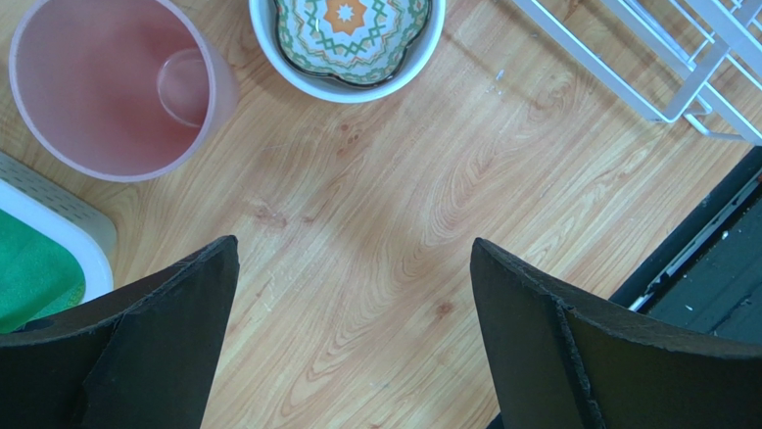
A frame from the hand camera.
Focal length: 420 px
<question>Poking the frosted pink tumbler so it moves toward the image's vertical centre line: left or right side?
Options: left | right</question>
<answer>left</answer>
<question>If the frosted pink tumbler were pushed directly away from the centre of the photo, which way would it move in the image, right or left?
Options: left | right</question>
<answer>left</answer>
